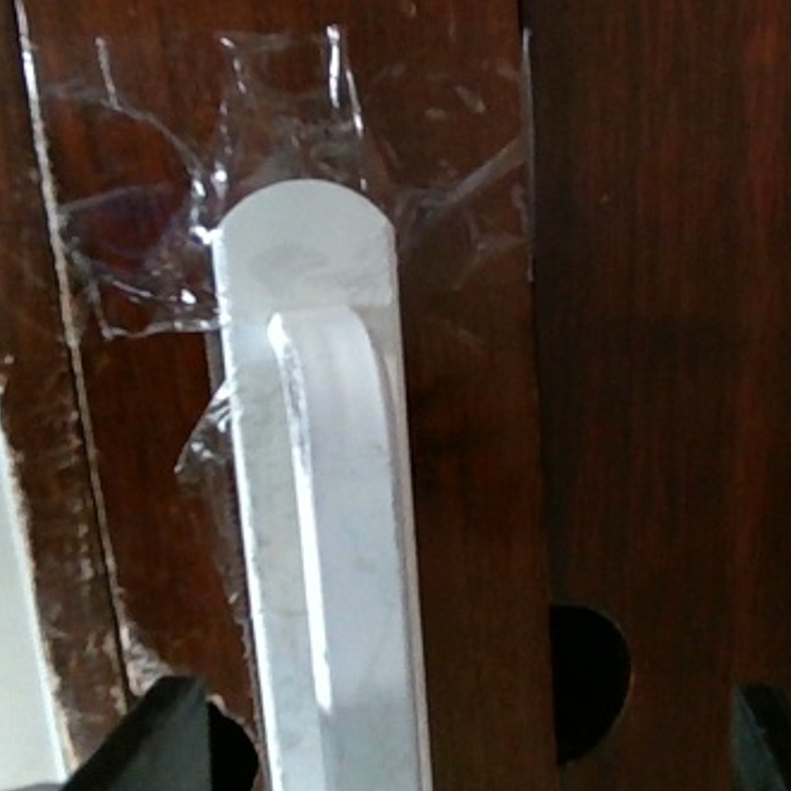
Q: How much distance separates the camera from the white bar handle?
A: Roughly 6 inches.
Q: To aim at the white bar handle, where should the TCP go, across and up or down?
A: 1 inch left / 1 inch up.
